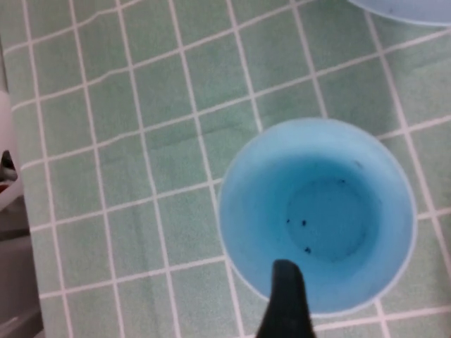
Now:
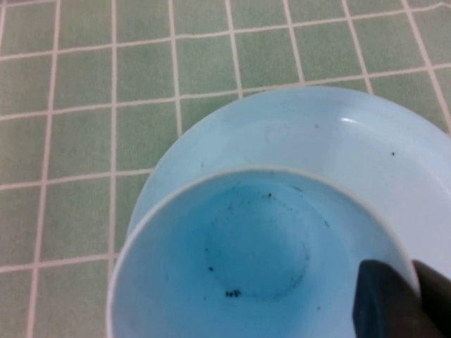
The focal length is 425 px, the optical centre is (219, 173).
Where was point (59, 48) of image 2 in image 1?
out of view
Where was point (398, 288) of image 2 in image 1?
on the gripper
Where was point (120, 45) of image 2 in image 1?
out of view
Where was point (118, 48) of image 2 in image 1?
out of view
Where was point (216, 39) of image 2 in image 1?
out of view
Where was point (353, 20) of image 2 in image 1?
out of view
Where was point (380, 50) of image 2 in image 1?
out of view
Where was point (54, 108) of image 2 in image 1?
out of view
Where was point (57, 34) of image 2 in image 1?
out of view
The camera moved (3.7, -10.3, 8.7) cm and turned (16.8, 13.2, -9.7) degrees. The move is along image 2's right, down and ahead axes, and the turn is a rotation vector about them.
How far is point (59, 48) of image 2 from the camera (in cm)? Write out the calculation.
In image 1: out of view, so can't triangulate
Depth ≈ 28.4 cm
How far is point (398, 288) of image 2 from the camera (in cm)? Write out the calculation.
In image 1: it moves with the camera, so can't triangulate
Depth ≈ 9.5 cm
